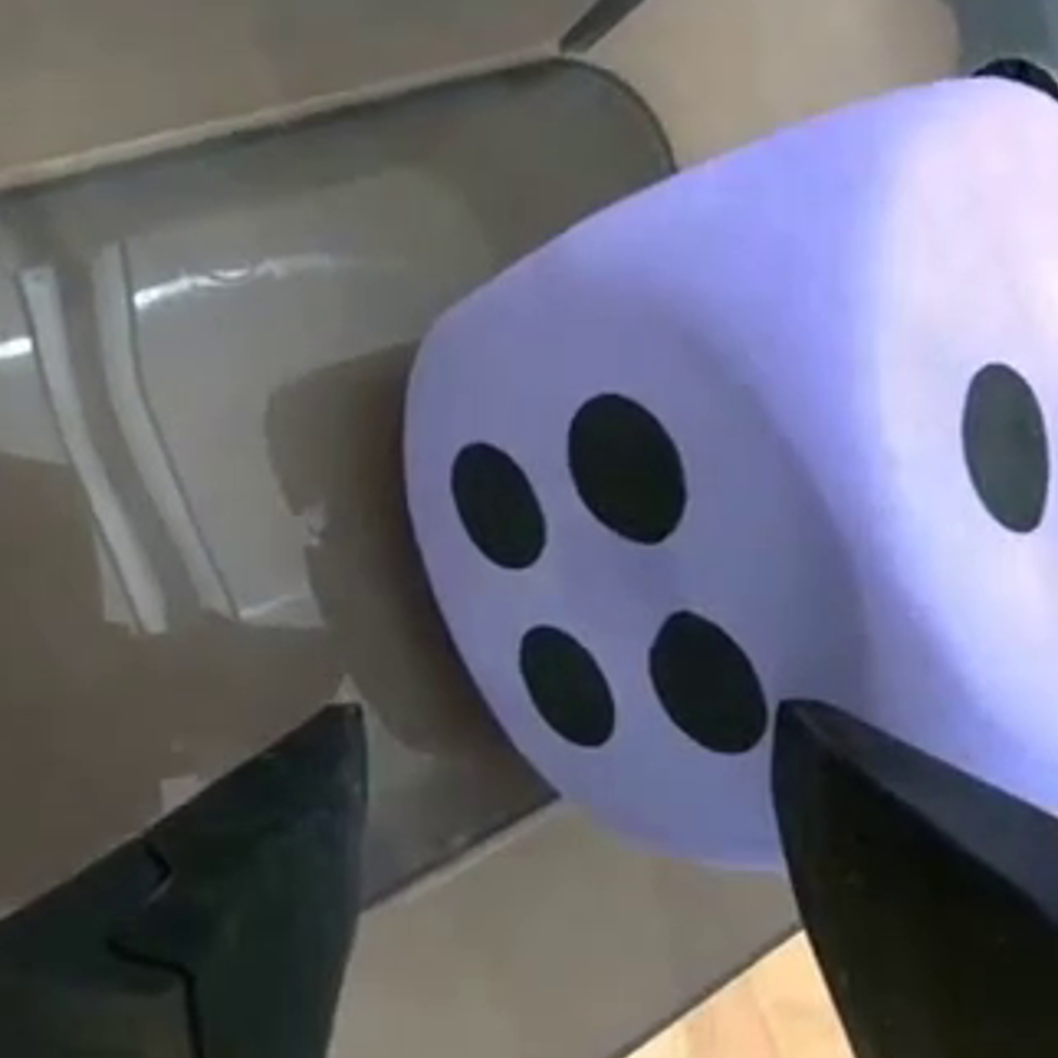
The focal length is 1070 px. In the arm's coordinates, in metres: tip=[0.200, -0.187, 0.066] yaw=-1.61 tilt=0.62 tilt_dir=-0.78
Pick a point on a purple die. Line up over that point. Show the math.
Purple die: at (852, 458)
Where the gripper would land: (345, 705)
Offset right in the picture: about 0.018 m
Offset up in the picture: about 0.028 m
Picture right, in the arm's axes = (cos(yaw), sin(yaw)) = (cos(-1.61), sin(-1.61)) = (-0.039, -0.999)
Picture up, in the arm's axes = (-sin(yaw), cos(yaw)) = (0.999, -0.039)
Move = offset right * picture right + offset up * picture up = 0.018 * (-0.039, -0.999) + 0.028 * (0.999, -0.039) = (0.027, -0.019) m
New position = tip + move = (0.200, -0.187) + (0.027, -0.019) = (0.227, -0.206) m
Distance to move = sqrt(0.027^2 + (-0.019)^2) = 0.033 m
Already lined up (within 0.02 m)? 0.033 >= 0.02, so no
